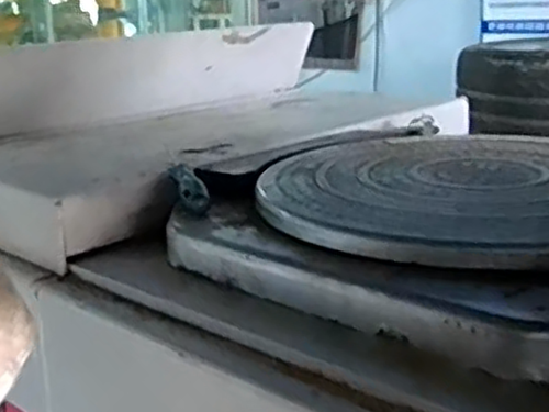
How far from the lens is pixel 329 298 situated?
45.8 cm

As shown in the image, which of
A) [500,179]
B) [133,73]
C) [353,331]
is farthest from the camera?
[133,73]

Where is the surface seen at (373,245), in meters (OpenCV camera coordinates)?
(0.059, 0.023, 0.468)

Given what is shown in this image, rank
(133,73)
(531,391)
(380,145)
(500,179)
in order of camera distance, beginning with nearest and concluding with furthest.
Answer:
(531,391) → (500,179) → (380,145) → (133,73)

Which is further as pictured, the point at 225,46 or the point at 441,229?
the point at 225,46

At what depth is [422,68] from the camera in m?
2.63

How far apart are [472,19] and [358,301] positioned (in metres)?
2.26

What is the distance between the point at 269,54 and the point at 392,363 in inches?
27.92

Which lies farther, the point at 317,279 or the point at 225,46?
the point at 225,46

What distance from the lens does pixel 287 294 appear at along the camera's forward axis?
479 millimetres

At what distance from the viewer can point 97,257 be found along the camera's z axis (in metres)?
0.58

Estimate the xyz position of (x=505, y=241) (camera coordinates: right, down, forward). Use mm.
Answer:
(129, 19, 441)

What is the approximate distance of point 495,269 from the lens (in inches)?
17.16

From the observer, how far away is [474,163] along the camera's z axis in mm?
624

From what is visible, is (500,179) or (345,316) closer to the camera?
(345,316)

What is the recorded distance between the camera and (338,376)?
40.7 cm

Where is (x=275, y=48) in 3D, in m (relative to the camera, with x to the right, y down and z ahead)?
(0.001, -0.217, 1.054)

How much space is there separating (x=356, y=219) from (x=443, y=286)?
82mm

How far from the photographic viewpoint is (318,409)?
1.291ft

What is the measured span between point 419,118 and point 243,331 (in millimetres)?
453

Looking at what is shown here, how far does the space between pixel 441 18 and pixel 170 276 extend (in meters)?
2.25

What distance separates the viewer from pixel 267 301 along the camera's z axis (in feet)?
1.61

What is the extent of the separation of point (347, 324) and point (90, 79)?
1.754ft
